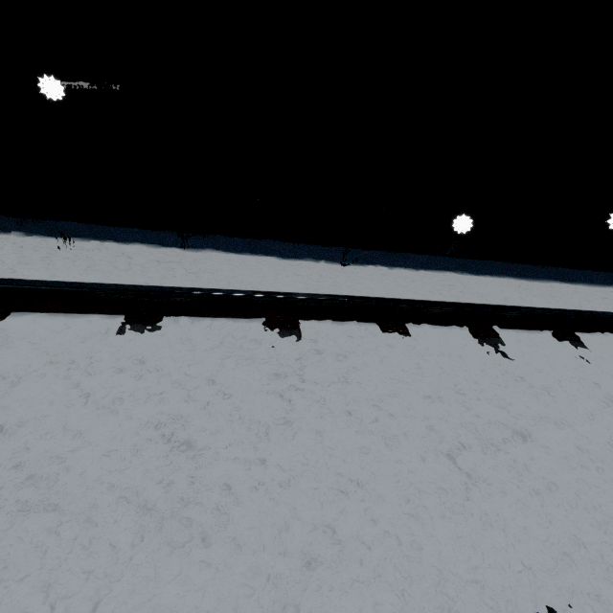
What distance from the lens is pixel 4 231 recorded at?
10.1ft

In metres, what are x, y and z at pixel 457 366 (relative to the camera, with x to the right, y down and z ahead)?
(1.12, 0.45, 2.28)

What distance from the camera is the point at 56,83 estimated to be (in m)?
2.64

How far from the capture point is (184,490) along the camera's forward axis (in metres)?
1.33

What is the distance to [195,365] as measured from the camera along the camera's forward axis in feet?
6.25

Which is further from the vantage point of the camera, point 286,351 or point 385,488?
point 286,351

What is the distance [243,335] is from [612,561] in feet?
7.09

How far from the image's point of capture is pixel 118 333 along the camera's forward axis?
6.61 feet

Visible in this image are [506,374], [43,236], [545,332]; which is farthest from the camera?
[43,236]

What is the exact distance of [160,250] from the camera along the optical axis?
316cm

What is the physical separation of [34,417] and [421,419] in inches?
80.2

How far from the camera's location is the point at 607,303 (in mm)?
3594

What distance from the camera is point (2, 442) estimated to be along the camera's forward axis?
1.38 meters

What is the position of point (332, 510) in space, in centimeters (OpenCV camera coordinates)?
(11, 89, 134)

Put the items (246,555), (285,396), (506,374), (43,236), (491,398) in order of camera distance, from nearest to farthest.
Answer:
1. (246,555)
2. (285,396)
3. (491,398)
4. (506,374)
5. (43,236)

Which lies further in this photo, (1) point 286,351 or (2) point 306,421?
(1) point 286,351

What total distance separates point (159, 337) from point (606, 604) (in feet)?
8.22

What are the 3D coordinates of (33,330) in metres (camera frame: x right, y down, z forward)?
(-1.70, 0.15, 1.90)

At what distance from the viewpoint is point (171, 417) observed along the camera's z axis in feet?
5.25

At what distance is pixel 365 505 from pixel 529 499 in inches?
33.5

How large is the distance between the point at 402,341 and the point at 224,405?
1427 millimetres

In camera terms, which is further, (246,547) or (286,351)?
(286,351)

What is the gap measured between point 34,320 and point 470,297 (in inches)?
144
